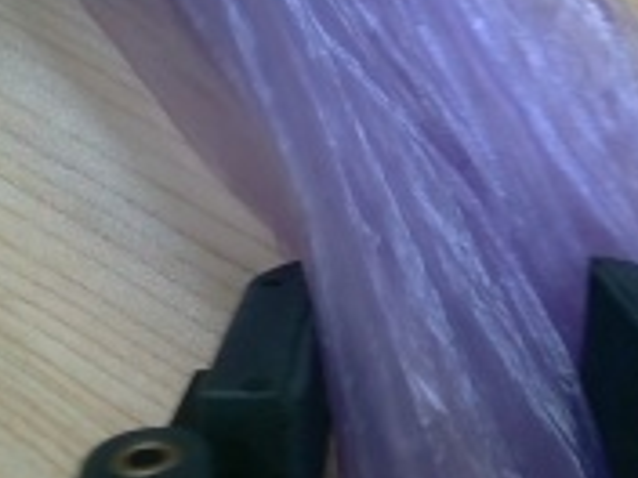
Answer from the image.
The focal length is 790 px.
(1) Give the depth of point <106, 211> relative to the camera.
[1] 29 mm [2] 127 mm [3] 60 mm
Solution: [2]
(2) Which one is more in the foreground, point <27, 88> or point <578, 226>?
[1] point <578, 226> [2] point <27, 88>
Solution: [1]
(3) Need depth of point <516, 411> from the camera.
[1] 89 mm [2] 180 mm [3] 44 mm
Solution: [1]
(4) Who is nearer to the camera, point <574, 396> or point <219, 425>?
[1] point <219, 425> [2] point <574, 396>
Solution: [1]
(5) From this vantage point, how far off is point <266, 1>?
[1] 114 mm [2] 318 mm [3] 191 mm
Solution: [1]
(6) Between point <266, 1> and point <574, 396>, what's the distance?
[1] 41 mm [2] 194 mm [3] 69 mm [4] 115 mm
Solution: [3]
